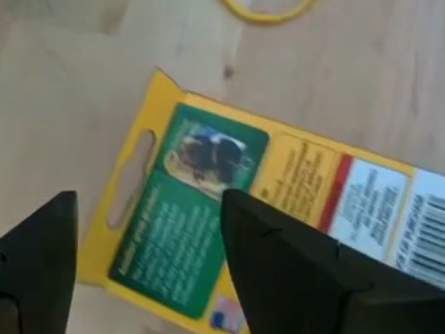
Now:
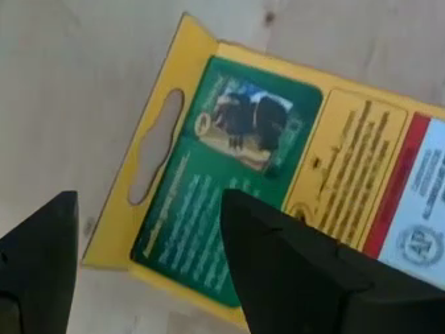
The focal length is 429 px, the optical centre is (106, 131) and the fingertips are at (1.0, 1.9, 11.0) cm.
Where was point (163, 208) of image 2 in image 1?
[136, 231]
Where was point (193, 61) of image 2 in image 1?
[163, 107]
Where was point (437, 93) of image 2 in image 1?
[362, 139]
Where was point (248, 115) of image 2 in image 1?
[209, 153]
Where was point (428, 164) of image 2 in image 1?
[353, 195]
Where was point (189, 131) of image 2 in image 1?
[160, 165]
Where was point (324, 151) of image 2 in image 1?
[270, 183]
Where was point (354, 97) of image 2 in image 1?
[293, 139]
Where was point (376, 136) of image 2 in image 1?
[312, 172]
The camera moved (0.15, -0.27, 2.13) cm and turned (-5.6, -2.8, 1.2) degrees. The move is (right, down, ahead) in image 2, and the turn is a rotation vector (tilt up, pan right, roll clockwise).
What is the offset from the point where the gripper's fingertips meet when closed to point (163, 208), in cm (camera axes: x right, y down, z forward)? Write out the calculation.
Same point in image 1: (136, 231)
Lens distortion: small
Corrected for the turn = (136, 231) rotated by (5.6, 2.8, -1.2) degrees = (158, 187)
Parallax in y = 187 - 208 = -21 px
Pixels from centre = 187 - 131 = 56 px
Depth = (focal length * move down - pixels from centre * move ahead) / parallax = (429 * (-0.27) - 56 * 2.13) / (-21) = (-115.83 - 119.28) / (-21) = -235.11 / (-21) = 11.2 cm
Right of the camera = (x - centre x) * depth / focal length = (163 - 106) * 11.2 / 429 = 1.5 cm
Down from the camera = (y - centre y) * depth / focal length = (208 - 131) * 11.2 / 429 = 2.0 cm
Offset = (right, down, depth) - fingertips = (1.5, 2.0, 11.2) - (1.0, 1.9, 11.0) = (0.5, 0.1, 0.2) cm
Between the fingers? yes
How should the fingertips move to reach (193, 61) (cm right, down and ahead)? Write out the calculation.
Same point in image 1: (163, 107)
Lens distortion: small
Corrected for the turn = (163, 107) rotated by (5.6, 2.8, -1.2) degrees = (184, 63)
Parallax in x = 184 - 193 = -9 px, too small to triangulate
Estimated depth: about 12.3 cm
Right of the camera = (x - centre x) * depth / focal length = (193 - 106) * 12.3 / 429 = 2.5 cm
Down from the camera = (y - centre y) * depth / focal length = (61 - 131) * 12.3 / 429 = -2.0 cm
Offset = (right, down, depth) - fingertips = (2.5, -2.0, 12.3) - (1.0, 1.9, 11.0) = (1.5, -3.9, 1.3) cm
Between the fingers? no
